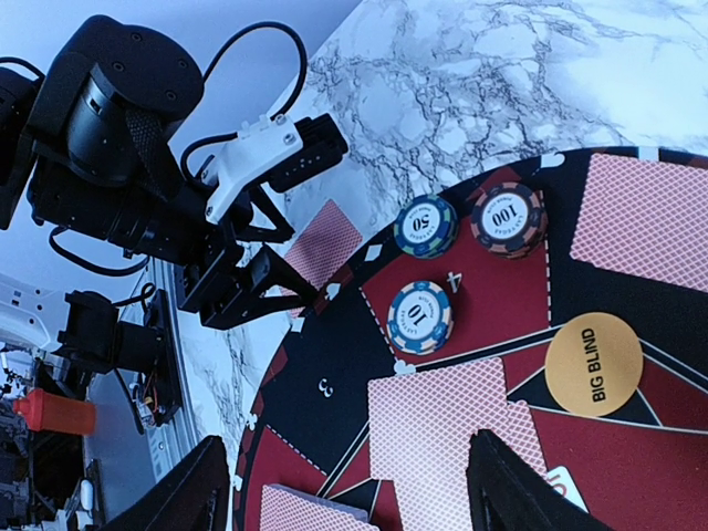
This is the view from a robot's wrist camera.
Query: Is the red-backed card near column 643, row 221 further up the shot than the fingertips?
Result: Yes.
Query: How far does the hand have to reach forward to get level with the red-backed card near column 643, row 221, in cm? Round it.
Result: Around 8 cm forward.
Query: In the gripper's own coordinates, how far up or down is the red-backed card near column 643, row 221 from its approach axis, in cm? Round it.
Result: It's 4 cm up in the gripper's frame.
